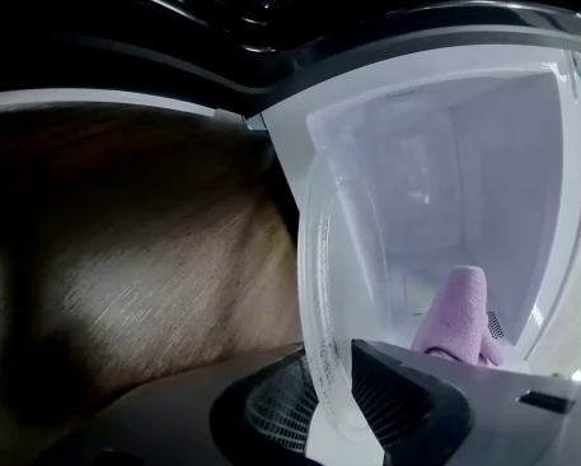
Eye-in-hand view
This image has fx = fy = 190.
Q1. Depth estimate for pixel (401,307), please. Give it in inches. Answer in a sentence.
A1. Looking through the camera, pixel (401,307) is about 10.3 inches away.

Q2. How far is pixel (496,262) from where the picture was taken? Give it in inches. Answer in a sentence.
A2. Pixel (496,262) lies at roughly 7.6 inches from the camera.

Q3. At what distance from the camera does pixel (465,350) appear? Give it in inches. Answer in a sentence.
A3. From where the picture was taken, pixel (465,350) is about 3.6 inches away.

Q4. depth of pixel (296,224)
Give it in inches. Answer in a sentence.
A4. Measured from the camera, pixel (296,224) is 7.3 inches away.

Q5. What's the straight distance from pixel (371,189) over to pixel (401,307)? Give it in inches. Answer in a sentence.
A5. The actual distance between pixel (371,189) and pixel (401,307) is close to 9.4 inches.

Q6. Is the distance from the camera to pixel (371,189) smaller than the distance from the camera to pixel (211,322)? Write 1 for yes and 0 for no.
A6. 0

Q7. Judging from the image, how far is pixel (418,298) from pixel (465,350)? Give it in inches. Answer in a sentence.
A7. From pixel (418,298) to pixel (465,350) it is 7.2 inches.

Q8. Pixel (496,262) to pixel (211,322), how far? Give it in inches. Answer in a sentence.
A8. In the real scene, pixel (496,262) and pixel (211,322) are separated by 14.7 inches, point to point.

